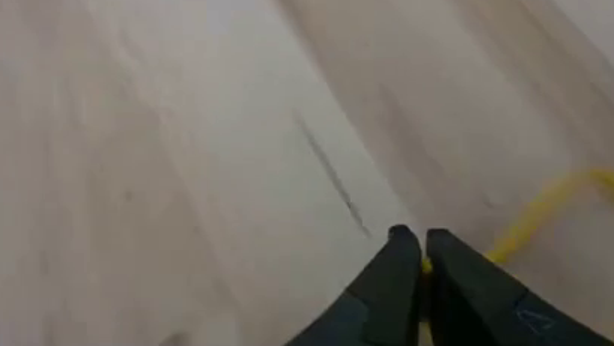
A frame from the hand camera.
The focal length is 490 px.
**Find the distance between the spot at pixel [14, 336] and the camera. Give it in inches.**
4.3 in

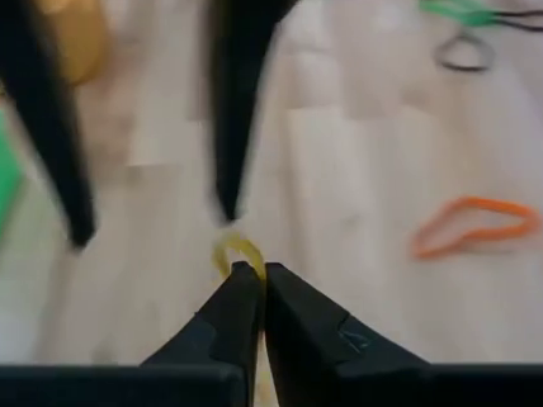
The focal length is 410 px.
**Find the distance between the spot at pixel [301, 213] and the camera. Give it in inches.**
11.3 in

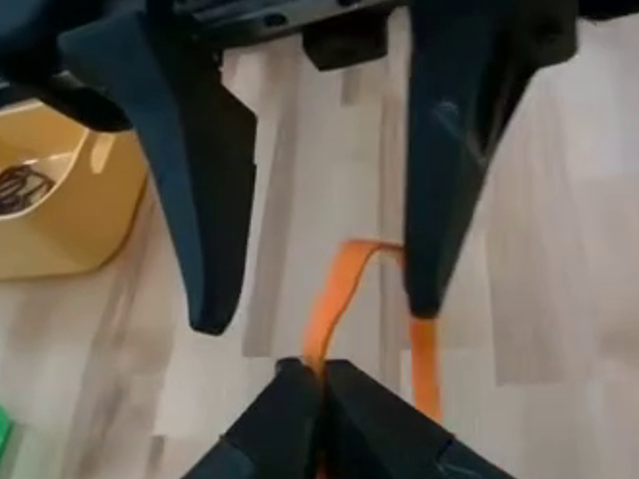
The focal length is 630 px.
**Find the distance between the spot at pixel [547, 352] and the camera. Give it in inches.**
11.4 in

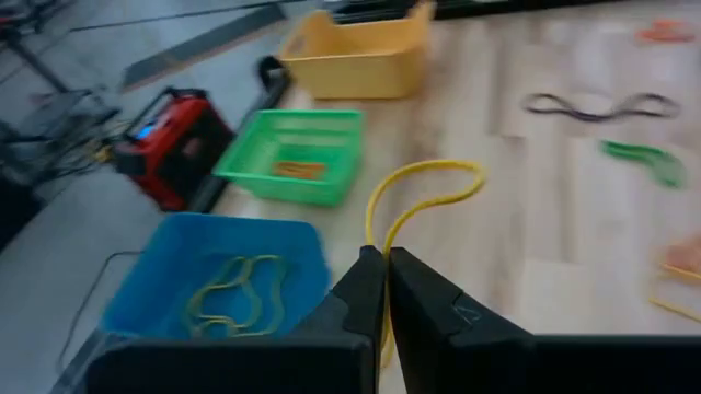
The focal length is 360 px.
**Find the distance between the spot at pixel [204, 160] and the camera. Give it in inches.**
67.6 in

